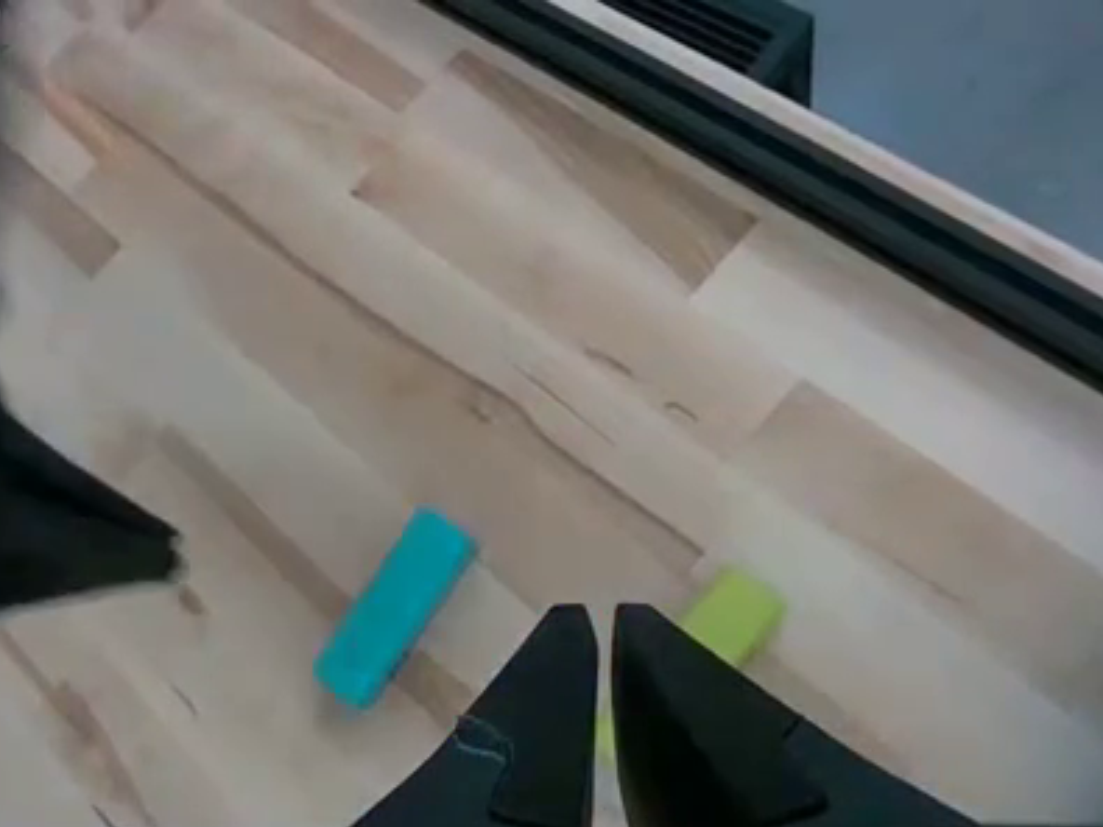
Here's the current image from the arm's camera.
<question>in the image, relative to the blue block near 383,624, is the yellow-green block near 733,618 left or right?</question>
<answer>right</answer>
<question>In terms of width, is the blue block near 383,624 smaller than 2 inches?</question>
<answer>yes</answer>
